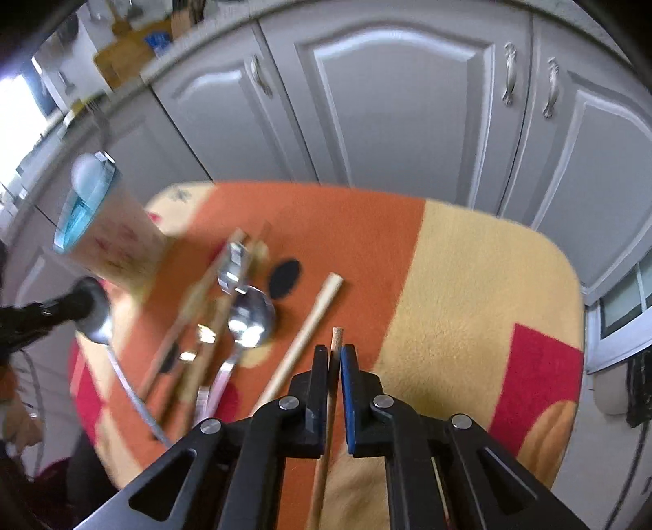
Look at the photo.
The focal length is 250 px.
Input: how far away is the spot at pixel 239,262 from the camera in this shot
Output: 7.8 inches.
Input: Estimate, in the real 3D scene, the distance from the spot at pixel 413,250 to the spot at pixel 239,262.
Output: 5.5 inches.
Input: Q: distance between the spot at pixel 354,109 and the spot at pixel 414,389?
Output: 18.4 inches.
Input: Distance from the spot at pixel 294,243 to the spot at pixel 147,275?
Output: 7.5 inches.
